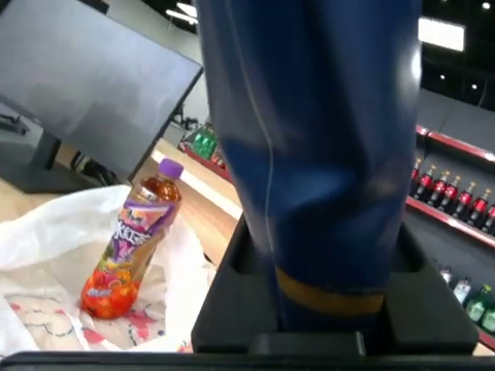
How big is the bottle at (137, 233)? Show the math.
Physical size ≈ 21.9 cm
Endpoints: (97, 317), (173, 161)
Size in pixels = √((173 − 97)² + (317 − 161)²) = 174 px
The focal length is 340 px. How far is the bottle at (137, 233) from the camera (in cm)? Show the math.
Distance from the camera = focal length × physical size ÷ size in pixels = 340 × 21.9 ÷ 174 = 42.8 cm
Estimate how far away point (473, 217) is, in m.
1.874
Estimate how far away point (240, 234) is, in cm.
9.2
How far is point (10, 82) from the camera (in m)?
0.801
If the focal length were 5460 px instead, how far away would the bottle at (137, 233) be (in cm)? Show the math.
Distance from the camera = focal length × physical size ÷ size in pixels = 5460 × 21.9 ÷ 174 = 687.2 cm
